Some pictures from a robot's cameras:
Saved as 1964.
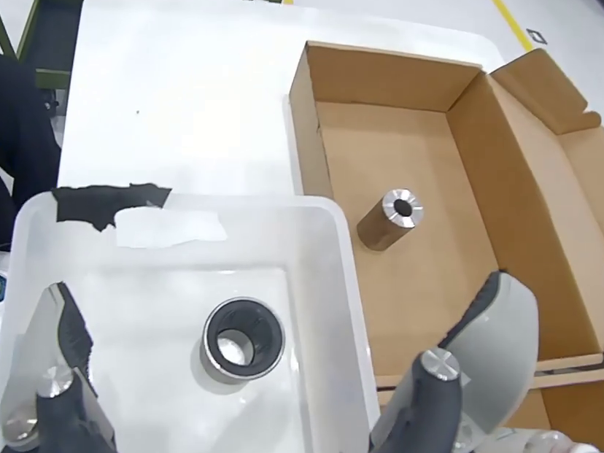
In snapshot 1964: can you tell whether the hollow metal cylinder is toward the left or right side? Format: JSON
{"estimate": "right"}
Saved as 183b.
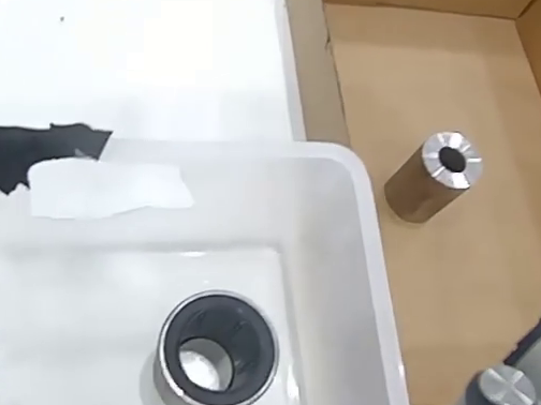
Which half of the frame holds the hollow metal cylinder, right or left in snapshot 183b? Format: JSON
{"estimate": "right"}
